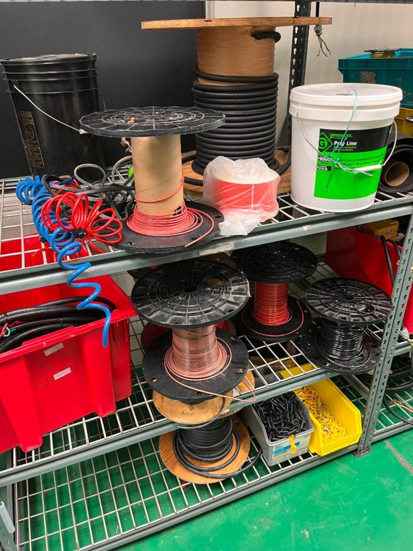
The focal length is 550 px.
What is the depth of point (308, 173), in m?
1.432
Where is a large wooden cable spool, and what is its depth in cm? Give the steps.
Location: (233, 62)
Edges: (200, 194), (241, 19)
Apparent size = √((241 − 200)² + (194 − 19)²) = 180 px
True size ≈ 48.0 cm
Depth = focal length × true size / apparent size = 550 × 48.0 / 180 = 146.7 cm
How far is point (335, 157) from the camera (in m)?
1.367
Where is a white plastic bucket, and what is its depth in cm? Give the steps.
Location: (329, 131)
Edges: (320, 209), (357, 82)
Apparent size = √((357 − 320)² + (209 − 82)²) = 132 px
True size ≈ 33.1 cm
Depth = focal length × true size / apparent size = 550 × 33.1 / 132 = 137.9 cm
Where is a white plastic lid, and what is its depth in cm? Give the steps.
Location: (344, 97)
Edges: (289, 94), (402, 94)
Apparent size = 402 − 289 = 113 px
True size ≈ 27.8 cm
Depth = focal length × true size / apparent size = 550 × 27.8 / 113 = 135.3 cm
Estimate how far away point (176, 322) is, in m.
1.315
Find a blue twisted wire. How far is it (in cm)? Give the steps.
Location: (60, 243)
Edges: (24, 179), (107, 344)
Apparent size = √((107 − 24)² + (344 − 179)²) = 185 px
True size ≈ 42.8 cm
Depth = focal length × true size / apparent size = 550 × 42.8 / 185 = 127.2 cm
